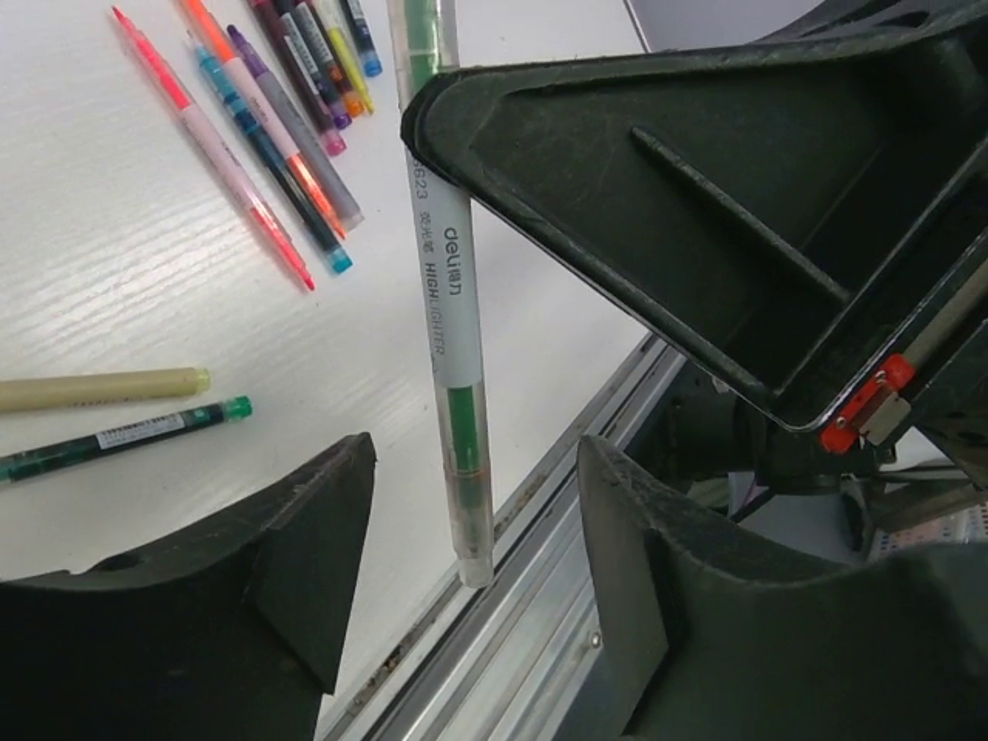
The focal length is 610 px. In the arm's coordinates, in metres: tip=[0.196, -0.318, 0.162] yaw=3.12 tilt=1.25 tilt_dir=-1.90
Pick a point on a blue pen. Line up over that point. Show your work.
Blue pen: pixel (235, 104)
Going straight down, the gripper lands at: (248, 481)
Error right in the picture ~ -0.027 m
Error up in the picture ~ 0.168 m
Picture right, in the arm's axes = (cos(yaw), sin(yaw)) = (cos(3.12), sin(3.12)) = (-1.000, 0.022)
Picture up, in the arm's axes = (-sin(yaw), cos(yaw)) = (-0.022, -1.000)
Move = error right * picture right + error up * picture up = -0.027 * (-1.000, 0.022) + 0.168 * (-0.022, -1.000) = (0.023, -0.169) m
New position = tip + move = (0.196, -0.318) + (0.023, -0.169) = (0.219, -0.487) m
Length of the move = sqrt(0.023**2 + (-0.169)**2) = 0.171 m
Lined up before the move (within 0.02 m)? 0.171 >= 0.02, so no
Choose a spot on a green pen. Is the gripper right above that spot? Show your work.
Green pen: pixel (454, 301)
Going straight down, the gripper lands at: (248, 481)
Error right in the picture ~ -0.032 m, after correcting for the viewing angle (in raw pixels, the point is right of the landing spot)
Error up in the picture ~ 0.019 m
Picture right, in the arm's axes = (cos(yaw), sin(yaw)) = (cos(3.12), sin(3.12)) = (-1.000, 0.022)
Picture up, in the arm's axes = (-sin(yaw), cos(yaw)) = (-0.022, -1.000)
Move = error right * picture right + error up * picture up = -0.032 * (-1.000, 0.022) + 0.019 * (-0.022, -1.000) = (0.032, -0.020) m
New position = tip + move = (0.196, -0.318) + (0.032, -0.020) = (0.228, -0.338) m
Length of the move = sqrt(0.032**2 + (-0.020)**2) = 0.038 m
Lined up (within 0.02 m)? 0.038 >= 0.02, so no
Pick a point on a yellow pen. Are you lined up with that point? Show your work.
Yellow pen: pixel (341, 50)
Going straight down, the gripper lands at: (248, 481)
Error right in the picture ~ 0.022 m
Error up in the picture ~ 0.226 m
Picture right, in the arm's axes = (cos(yaw), sin(yaw)) = (cos(3.12), sin(3.12)) = (-1.000, 0.022)
Picture up, in the arm's axes = (-sin(yaw), cos(yaw)) = (-0.022, -1.000)
Move = error right * picture right + error up * picture up = 0.022 * (-1.000, 0.022) + 0.226 * (-0.022, -1.000) = (-0.027, -0.226) m
New position = tip + move = (0.196, -0.318) + (-0.027, -0.226) = (0.169, -0.544) m
Length of the move = sqrt((-0.027)**2 + (-0.226)**2) = 0.228 m
Lined up (within 0.02 m)? 0.228 >= 0.02, so no
